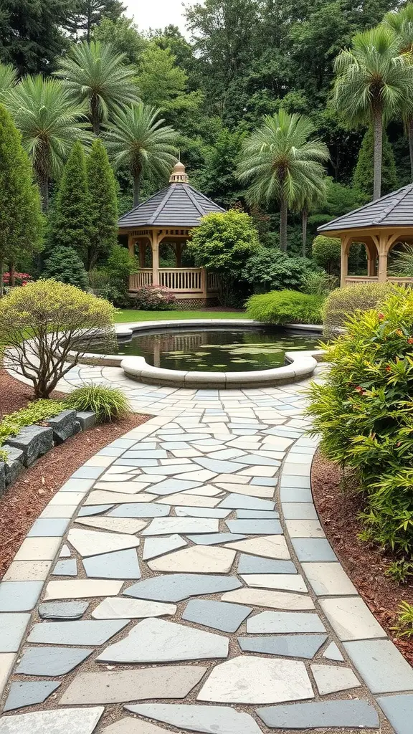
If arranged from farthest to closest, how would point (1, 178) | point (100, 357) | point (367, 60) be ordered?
point (367, 60)
point (1, 178)
point (100, 357)

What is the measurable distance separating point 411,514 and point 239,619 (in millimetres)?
970

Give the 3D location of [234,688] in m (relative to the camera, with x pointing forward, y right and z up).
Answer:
(2.20, 0.11, -1.23)

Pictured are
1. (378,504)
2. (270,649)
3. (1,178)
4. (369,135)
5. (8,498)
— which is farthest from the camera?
(369,135)

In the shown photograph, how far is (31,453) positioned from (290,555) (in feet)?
8.00

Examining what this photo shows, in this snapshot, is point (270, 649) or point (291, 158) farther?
point (291, 158)

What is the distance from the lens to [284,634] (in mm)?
2564

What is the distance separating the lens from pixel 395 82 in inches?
821

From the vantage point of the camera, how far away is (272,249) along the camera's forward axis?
2161 centimetres

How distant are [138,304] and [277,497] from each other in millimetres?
17958

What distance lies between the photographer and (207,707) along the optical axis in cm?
210

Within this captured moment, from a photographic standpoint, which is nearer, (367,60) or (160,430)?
(160,430)

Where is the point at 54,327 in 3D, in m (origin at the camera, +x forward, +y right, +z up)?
(6.21, -1.64, 0.43)

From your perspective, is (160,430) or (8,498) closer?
(8,498)

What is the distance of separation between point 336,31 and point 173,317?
2211 cm

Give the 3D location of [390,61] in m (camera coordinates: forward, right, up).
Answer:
(20.36, 6.49, 10.79)

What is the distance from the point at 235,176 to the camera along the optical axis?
25.1 m

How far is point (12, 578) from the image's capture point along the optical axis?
3.05 metres

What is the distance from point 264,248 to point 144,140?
302 inches

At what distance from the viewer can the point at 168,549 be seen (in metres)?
3.39

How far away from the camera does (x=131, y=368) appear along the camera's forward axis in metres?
8.73

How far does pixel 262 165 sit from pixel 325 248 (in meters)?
4.02

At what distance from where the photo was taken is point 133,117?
24812 millimetres
